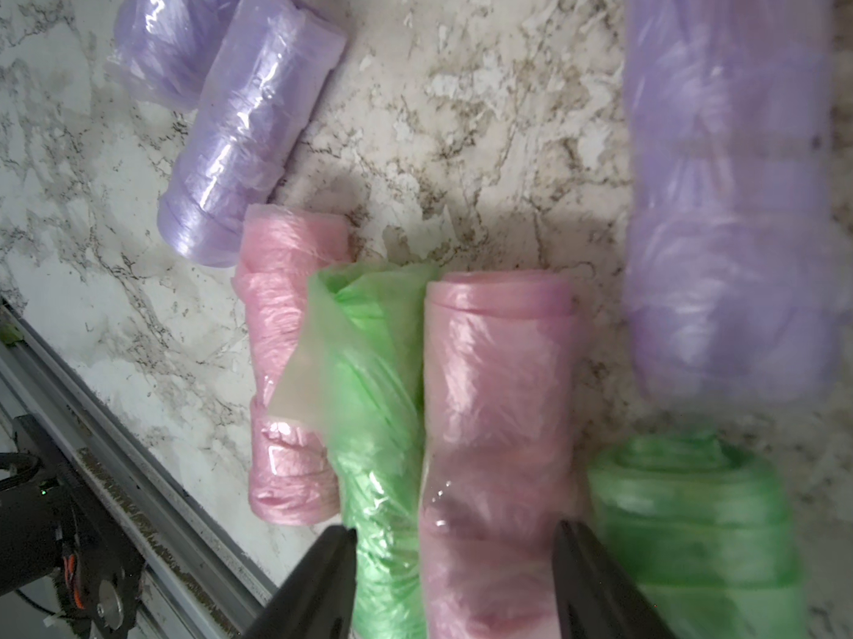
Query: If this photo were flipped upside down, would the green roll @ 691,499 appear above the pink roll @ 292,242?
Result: yes
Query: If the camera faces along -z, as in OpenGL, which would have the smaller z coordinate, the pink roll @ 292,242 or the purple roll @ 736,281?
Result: the pink roll
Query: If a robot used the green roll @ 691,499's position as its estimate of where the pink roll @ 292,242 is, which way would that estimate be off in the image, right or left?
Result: right
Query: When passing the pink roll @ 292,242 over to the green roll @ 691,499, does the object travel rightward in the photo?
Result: yes
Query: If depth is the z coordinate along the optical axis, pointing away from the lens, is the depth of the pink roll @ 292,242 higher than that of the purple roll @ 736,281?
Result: yes
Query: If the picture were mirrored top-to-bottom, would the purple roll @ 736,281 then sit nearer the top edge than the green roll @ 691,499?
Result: no
